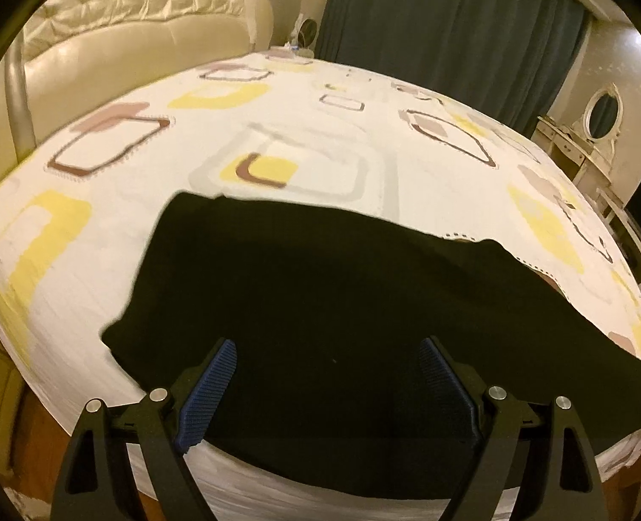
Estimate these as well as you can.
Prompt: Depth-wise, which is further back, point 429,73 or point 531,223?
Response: Point 429,73.

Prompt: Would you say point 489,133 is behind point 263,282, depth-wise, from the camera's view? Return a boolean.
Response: True

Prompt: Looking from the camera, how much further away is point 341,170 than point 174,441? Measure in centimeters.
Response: 26.9 cm.

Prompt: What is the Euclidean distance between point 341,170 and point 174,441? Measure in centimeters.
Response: 32.2 cm.

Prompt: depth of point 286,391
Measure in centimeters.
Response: 13.1 cm.

